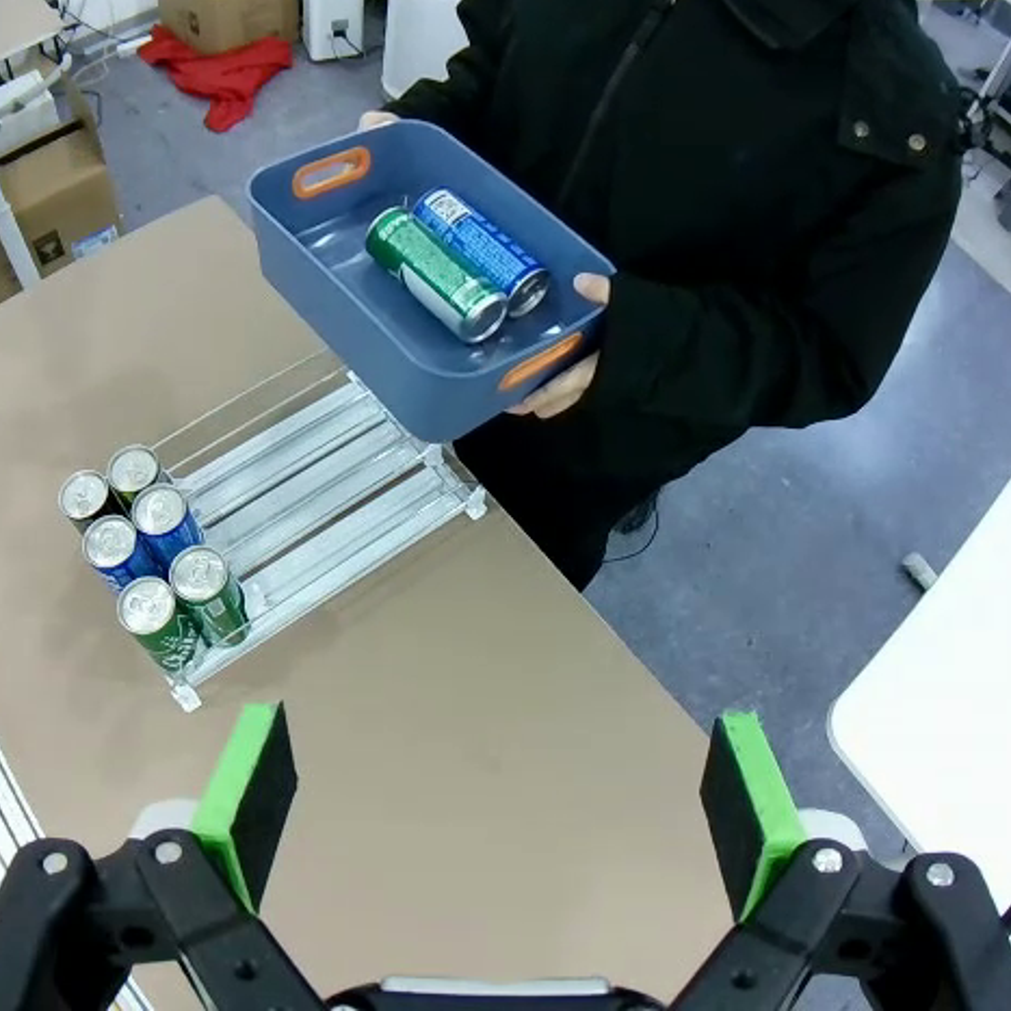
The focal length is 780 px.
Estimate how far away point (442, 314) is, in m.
0.62
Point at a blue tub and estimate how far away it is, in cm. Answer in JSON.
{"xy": [317, 200], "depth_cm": 66.0}
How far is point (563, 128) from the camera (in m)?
0.64
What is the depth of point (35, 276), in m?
1.82
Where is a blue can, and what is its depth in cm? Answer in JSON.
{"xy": [499, 258], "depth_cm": 62.6}
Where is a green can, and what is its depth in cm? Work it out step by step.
Pixel: (470, 306)
Edge pixels: (416, 298), (454, 253)
Span in the image = √((454 - 416)² + (298 - 253)²) = 59 px
Actual span ≈ 5.0 cm
Distance = focal length × actual span / span in the image = 780 × 5.0 / 59 = 66.1 cm
